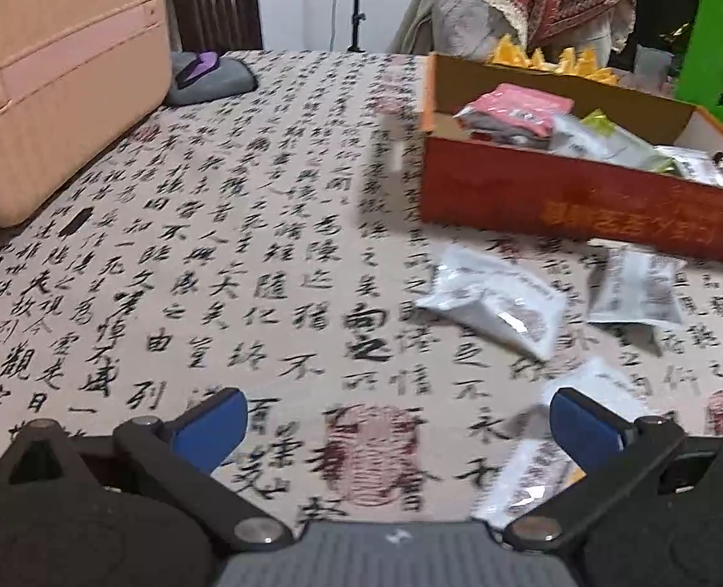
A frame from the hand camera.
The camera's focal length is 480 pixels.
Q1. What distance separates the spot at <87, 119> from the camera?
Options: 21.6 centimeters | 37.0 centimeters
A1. 37.0 centimeters

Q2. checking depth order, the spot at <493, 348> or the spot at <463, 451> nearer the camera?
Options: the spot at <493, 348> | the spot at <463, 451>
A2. the spot at <463, 451>

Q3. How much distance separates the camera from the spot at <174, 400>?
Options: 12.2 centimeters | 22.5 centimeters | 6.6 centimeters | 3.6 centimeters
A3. 22.5 centimeters

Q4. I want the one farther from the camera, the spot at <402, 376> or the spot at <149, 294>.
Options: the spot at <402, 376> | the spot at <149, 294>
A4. the spot at <149, 294>

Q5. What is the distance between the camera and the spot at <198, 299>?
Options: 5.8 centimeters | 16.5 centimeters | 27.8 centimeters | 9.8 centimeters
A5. 27.8 centimeters

